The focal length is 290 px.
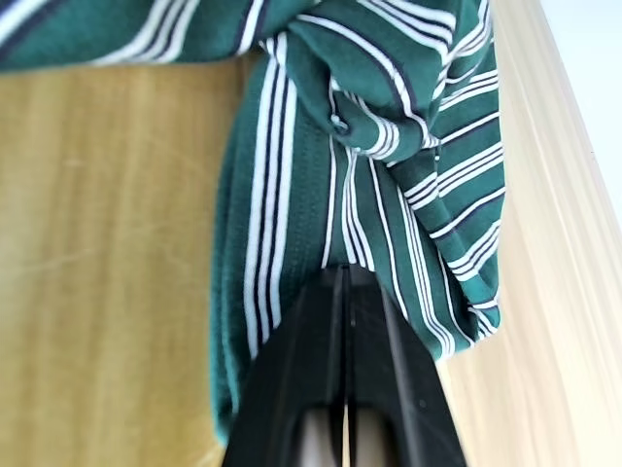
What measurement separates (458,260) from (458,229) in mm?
16

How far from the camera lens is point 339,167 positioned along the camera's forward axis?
10.0 cm

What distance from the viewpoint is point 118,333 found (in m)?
0.07

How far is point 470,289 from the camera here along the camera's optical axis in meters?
0.15

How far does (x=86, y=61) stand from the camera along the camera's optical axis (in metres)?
0.08

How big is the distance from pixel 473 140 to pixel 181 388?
168 millimetres

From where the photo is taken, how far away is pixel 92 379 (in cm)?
7.0

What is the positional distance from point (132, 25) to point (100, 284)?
6.9 centimetres

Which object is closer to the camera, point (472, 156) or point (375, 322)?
point (375, 322)

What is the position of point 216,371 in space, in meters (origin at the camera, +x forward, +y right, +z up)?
(0.078, -0.027, -0.032)

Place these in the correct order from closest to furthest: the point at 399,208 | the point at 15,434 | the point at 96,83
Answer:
1. the point at 15,434
2. the point at 96,83
3. the point at 399,208

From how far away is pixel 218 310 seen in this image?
0.08m

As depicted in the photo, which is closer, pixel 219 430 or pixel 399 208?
pixel 219 430

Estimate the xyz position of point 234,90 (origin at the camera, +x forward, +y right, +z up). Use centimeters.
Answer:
(9.3, -2.7, 5.0)

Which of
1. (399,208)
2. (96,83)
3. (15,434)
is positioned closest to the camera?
(15,434)

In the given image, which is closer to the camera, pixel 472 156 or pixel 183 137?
pixel 183 137

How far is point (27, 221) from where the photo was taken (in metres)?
0.07

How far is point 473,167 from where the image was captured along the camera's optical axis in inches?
6.01

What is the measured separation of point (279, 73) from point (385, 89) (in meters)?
0.03

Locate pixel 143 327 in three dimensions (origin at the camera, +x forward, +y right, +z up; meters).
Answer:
(0.076, -0.045, -0.020)

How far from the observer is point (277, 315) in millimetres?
83
